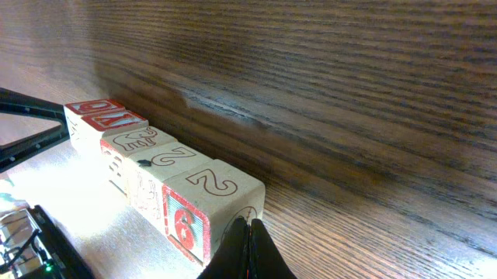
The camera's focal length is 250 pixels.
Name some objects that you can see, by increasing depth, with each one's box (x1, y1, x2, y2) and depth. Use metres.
- white wooden letter block: [163, 160, 266, 266]; 0.090 m
- white wooden letter block: [124, 142, 212, 235]; 0.108 m
- white wooden letter block: [101, 126, 177, 195]; 0.124 m
- white wooden letter block: [78, 110, 148, 159]; 0.137 m
- white wooden letter block: [64, 99, 125, 151]; 0.156 m

